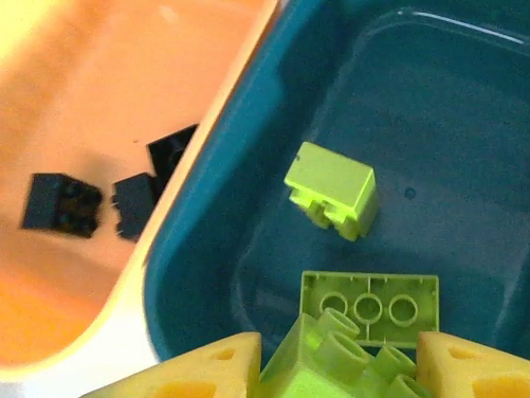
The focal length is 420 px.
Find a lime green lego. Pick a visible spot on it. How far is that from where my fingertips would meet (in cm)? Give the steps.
Where the fingertips would meet: at (330, 356), depth ≈ 9.3 cm
Lime green lego: at (389, 306), depth ≈ 18.9 cm
Ahead = object depth − fingertip depth = 18.9 − 9.3 = 9.6 cm
Right of the fingertips ≈ 2.7 cm
Down from the fingertips ≈ 1.3 cm
Total distance = √(ahead² + right² + down²) = √(9.6² + 2.7² + 1.3²) = 10.1 cm
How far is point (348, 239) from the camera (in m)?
0.217
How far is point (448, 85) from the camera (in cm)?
23.8
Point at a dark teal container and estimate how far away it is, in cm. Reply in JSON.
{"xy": [491, 72], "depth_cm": 23.6}
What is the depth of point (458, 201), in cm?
22.0
